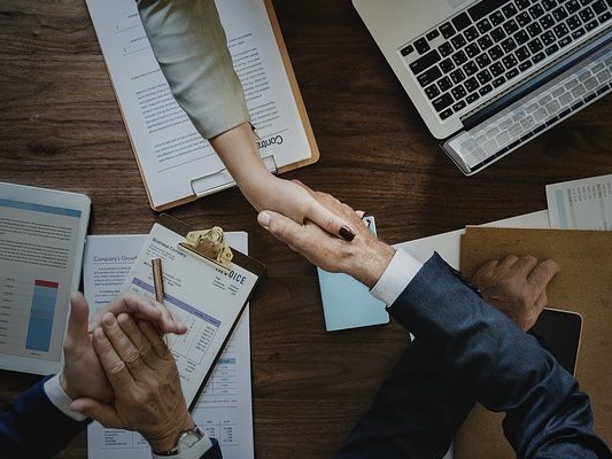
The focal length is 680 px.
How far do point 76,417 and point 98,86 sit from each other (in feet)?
1.90

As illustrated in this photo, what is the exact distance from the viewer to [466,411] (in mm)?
1160

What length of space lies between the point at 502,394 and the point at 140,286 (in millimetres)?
659

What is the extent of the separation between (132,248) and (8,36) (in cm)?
45

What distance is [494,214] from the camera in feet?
3.99

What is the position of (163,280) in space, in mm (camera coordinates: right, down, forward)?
(-259, 93, 1253)

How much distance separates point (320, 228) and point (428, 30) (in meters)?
0.42

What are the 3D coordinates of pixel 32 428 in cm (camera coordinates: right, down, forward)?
(-44, 32, 113)

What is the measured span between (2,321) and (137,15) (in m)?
0.61

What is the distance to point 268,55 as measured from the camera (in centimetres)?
122

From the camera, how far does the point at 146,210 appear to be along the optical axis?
1.25m

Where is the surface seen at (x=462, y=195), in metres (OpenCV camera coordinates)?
(0.28, -0.06, 1.22)

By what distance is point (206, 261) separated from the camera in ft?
4.09

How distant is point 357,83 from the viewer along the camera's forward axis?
1.22 metres

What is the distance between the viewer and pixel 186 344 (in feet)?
4.09

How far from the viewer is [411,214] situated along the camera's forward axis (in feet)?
4.02

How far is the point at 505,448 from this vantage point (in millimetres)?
1210

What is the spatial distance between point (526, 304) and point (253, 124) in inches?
22.6
